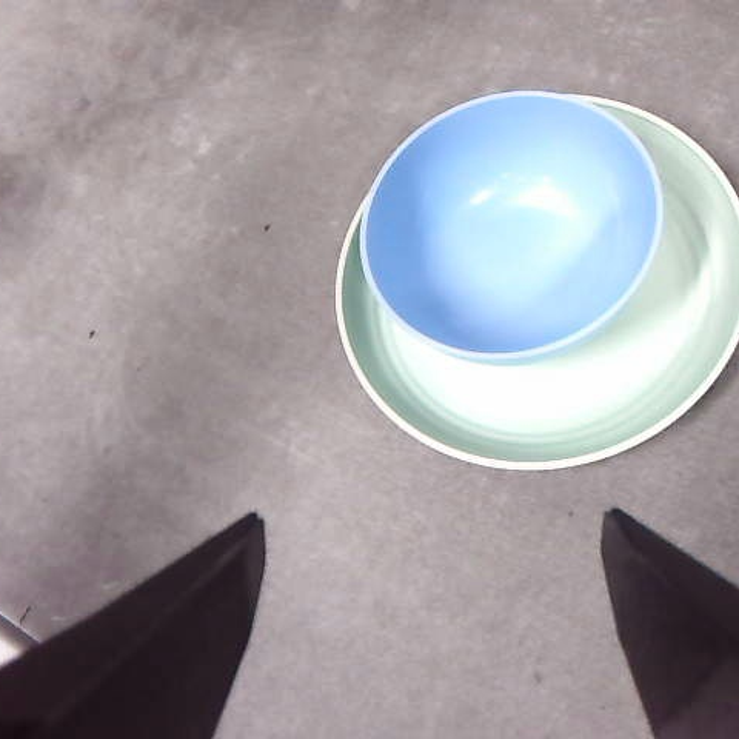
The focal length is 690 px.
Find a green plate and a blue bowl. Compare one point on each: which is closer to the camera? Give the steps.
Green plate: pixel (568, 408), depth: about 33.3 cm
Blue bowl: pixel (514, 214), depth: about 37.9 cm
Comparison: 33.3 < 37.9
Closer: green plate
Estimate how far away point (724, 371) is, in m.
0.327
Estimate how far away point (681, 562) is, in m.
0.100
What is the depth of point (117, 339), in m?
0.411
